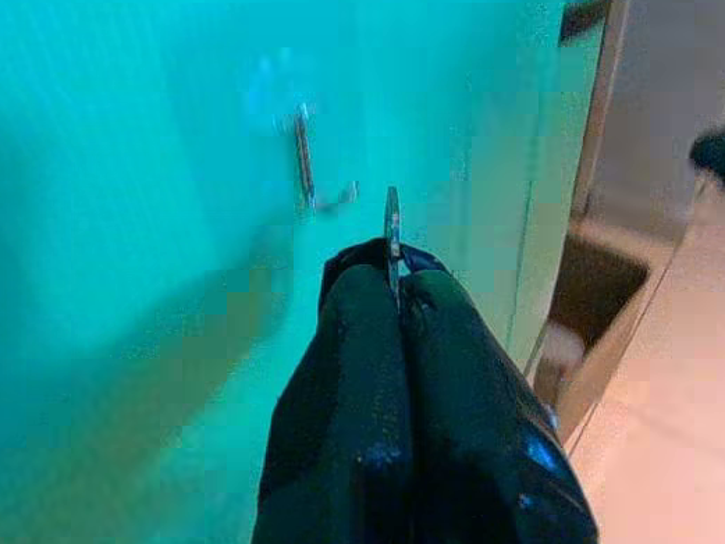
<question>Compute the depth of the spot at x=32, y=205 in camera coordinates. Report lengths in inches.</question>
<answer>Roughly 3.1 inches.</answer>
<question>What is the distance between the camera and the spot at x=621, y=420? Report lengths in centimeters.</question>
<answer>Roughly 92.8 centimeters.</answer>
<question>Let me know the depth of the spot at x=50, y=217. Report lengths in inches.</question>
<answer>Roughly 3.2 inches.</answer>
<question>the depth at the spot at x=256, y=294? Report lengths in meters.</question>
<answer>Roughly 0.122 meters.</answer>
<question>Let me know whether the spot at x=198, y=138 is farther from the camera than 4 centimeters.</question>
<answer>Yes.</answer>
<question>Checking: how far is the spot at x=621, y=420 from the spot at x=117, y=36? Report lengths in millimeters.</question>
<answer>Roughly 997 millimeters.</answer>
